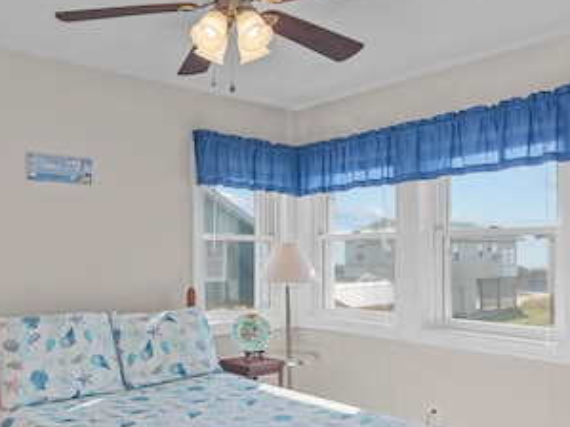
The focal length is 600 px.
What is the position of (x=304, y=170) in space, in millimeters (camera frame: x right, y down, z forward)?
(120, -311, 4510)

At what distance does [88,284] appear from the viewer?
334 cm

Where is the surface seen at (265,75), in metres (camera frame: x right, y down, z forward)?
(-0.14, -0.85, 3.78)

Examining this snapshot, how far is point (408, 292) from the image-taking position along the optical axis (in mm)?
3909

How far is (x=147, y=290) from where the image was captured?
362 centimetres

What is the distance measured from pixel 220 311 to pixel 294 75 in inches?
65.8

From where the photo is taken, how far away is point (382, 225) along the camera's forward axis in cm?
425

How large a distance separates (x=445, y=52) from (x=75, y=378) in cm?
262

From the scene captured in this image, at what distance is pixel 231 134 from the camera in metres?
4.20

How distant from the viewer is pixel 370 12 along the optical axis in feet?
9.42

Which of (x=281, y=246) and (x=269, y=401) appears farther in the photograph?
(x=281, y=246)

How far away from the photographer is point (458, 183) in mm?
3864

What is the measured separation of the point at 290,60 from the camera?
3499 millimetres

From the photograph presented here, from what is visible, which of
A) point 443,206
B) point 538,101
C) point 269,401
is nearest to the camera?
point 269,401

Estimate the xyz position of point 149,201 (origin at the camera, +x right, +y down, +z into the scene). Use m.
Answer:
(-0.86, -0.08, 3.68)

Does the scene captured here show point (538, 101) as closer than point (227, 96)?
Yes

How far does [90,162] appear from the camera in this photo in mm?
3392

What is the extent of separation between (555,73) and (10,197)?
2.91m

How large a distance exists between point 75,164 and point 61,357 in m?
1.13

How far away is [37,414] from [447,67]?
2940 mm

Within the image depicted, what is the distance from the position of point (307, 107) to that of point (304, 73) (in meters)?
0.83

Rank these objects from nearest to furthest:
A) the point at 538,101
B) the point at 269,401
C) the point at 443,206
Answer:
the point at 269,401
the point at 538,101
the point at 443,206
